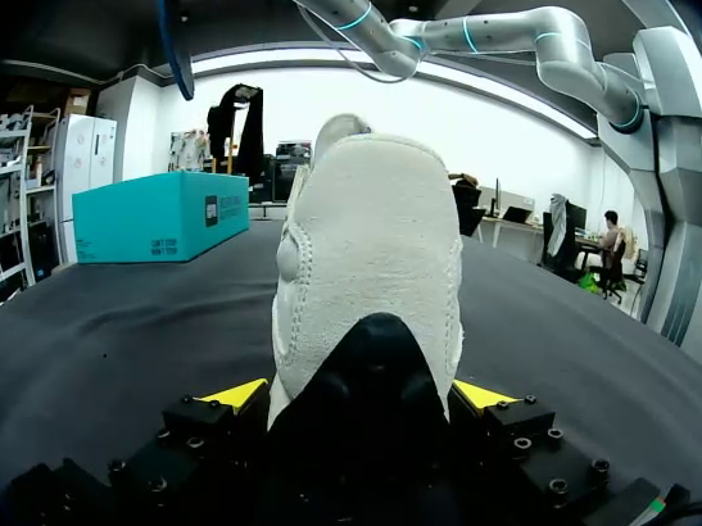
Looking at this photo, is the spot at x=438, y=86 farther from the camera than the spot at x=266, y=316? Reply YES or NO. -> YES
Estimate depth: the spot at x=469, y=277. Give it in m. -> Looks like 0.37 metres.
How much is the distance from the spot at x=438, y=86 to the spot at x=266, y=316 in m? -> Just about 3.72 metres.
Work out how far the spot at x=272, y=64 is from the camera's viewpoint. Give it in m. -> It's 2.60 metres away.
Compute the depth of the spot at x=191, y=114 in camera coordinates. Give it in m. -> 2.73 metres, roughly.
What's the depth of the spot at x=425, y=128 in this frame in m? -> Around 3.00 metres.
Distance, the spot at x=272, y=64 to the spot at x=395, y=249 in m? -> It comes to 3.68 metres.
